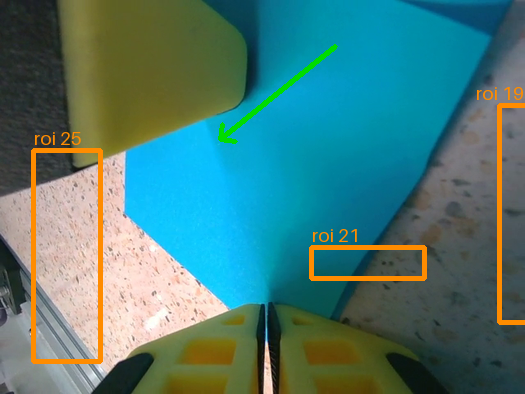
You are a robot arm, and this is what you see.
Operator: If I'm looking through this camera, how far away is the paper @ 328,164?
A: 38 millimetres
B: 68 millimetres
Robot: B
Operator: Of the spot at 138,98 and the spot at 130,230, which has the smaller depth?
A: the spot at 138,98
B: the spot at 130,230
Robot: A
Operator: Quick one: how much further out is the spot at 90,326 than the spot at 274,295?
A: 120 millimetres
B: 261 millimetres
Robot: A
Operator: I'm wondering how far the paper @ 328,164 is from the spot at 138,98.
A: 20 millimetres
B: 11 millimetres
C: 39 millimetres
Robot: C
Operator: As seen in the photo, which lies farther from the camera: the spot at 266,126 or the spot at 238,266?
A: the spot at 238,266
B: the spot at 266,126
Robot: A
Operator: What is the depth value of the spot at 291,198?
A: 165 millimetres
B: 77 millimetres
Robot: B
